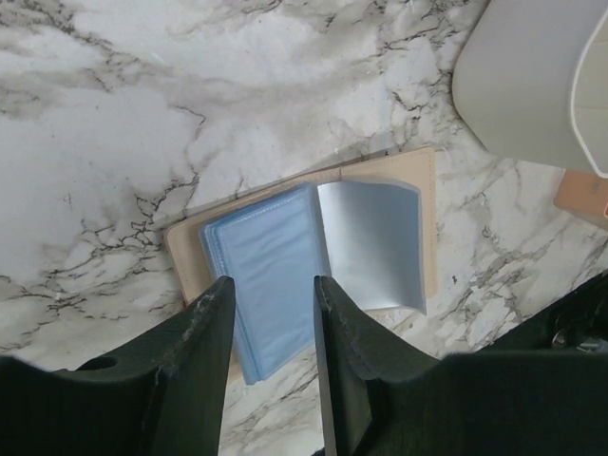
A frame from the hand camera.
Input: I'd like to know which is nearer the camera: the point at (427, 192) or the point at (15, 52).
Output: The point at (15, 52).
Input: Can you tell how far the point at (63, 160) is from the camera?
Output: 16.4 centimeters.
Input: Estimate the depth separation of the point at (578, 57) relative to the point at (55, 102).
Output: 4.3 centimeters.
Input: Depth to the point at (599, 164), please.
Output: 27.9 centimeters.
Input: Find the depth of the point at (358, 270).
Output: 24.8 centimeters.
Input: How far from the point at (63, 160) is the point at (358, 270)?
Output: 16.4 centimeters.
